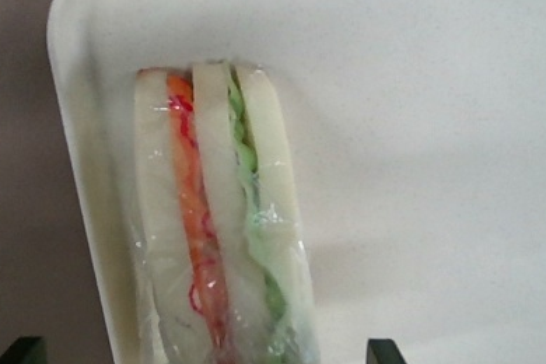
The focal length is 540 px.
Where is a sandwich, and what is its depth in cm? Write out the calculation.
Pixel: (224, 259)
Edge pixels: (152, 293), (308, 277)
Size in the image = sqrt((308 - 152)^2 + (293 - 277)^2) = 157 px
True size: about 4.6 cm
Depth = focal length * true size / size in the image = 540 * 4.6 / 157 = 15.8 cm
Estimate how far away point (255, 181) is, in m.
0.162
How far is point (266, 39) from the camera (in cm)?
19.4
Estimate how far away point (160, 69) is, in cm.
19.3
